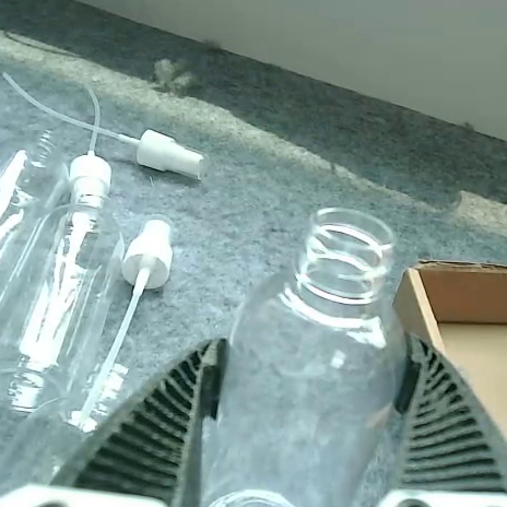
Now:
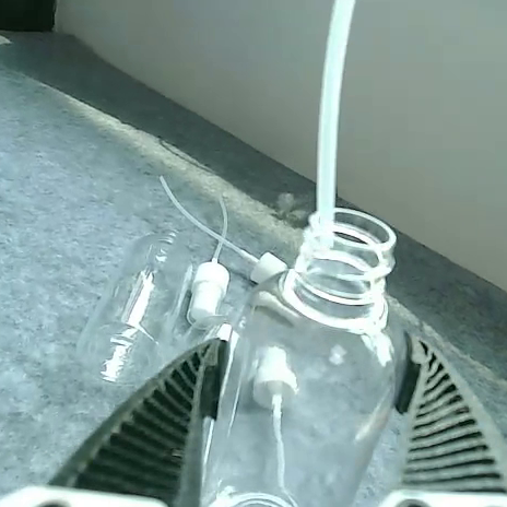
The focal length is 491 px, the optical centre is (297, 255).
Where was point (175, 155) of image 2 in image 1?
[26, 46]
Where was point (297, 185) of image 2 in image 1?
[177, 48]
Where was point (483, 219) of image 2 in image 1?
[382, 38]
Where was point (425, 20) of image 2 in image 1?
out of view
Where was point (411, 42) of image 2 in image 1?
out of view
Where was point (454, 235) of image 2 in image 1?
[356, 65]
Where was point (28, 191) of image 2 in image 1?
out of view
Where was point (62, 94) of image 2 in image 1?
out of view
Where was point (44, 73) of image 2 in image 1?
out of view
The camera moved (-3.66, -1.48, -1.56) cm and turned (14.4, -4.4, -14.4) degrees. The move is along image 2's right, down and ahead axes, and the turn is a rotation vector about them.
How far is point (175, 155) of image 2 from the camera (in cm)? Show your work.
Same point in image 1: (26, 46)
Lens distortion: small
Without the rotation = (26, 46) rotated by (-14.4, 4.4, 14.4) degrees = (131, 135)
Disparity in x = 131 - 175 = -44 px
Pixels from centre = 131 - 297 = -166 px
Depth = (focal length * move right - pixels from centre * move ahead) / disparity = (491 * (-3.66) - (-166) * (-1.56)) / (-44) = (-1797.06 - 258.96) / (-44) = -2056.02 / (-44) = 46.7 cm
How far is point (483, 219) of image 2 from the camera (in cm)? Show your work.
Same point in image 1: (382, 38)
Lens distortion: small
Without the rotation = (382, 38) rotated by (-14.4, 4.4, 14.4) degrees = (448, 200)
Disparity in x = 448 - 483 = -35 px
Pixels from centre = 448 - 297 = 151 px
Depth = (focal length * move right - pixels from centre * move ahead) / disparity = (491 * (-3.66) - 151 * (-1.56)) / (-35) = (-1797.06 - (-235.56)) / (-35) = -1561.5 / (-35) = 44.6 cm
